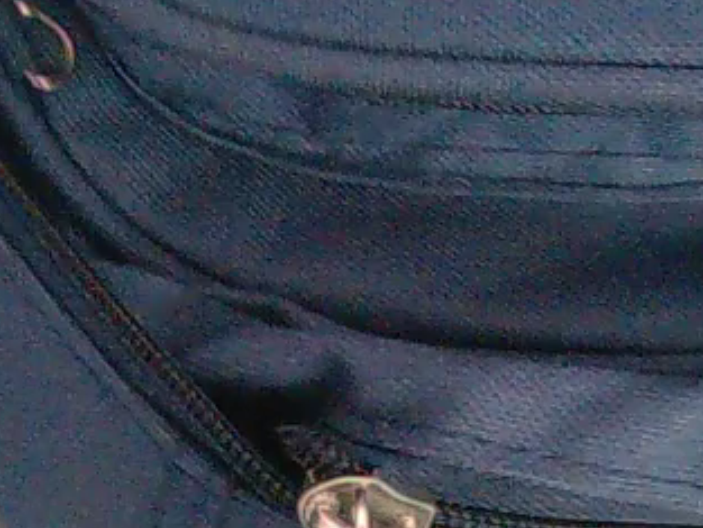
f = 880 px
What is the distance between the camera and the surface at (x=349, y=315)?
[a] 3 cm [b] 1 cm [c] 12 cm [d] 6 cm
-> [c]
What is the distance between the camera and the surface at (x=526, y=432)?
[a] 12 cm [b] 7 cm
-> [a]
What is the distance between the camera and the surface at (x=140, y=367)?
[a] 23 cm [b] 12 cm
-> [b]
What is the distance between the camera and the surface at (x=32, y=52)?
[a] 25 cm [b] 17 cm [c] 12 cm [d] 8 cm
-> [c]
What is the distance between the camera and the surface at (x=158, y=165)?
[a] 6 cm [b] 2 cm [c] 3 cm [d] 12 cm
-> [d]
What is the distance between the camera and the surface at (x=510, y=286)?
[a] 26 cm [b] 12 cm [c] 3 cm [d] 6 cm
-> [b]
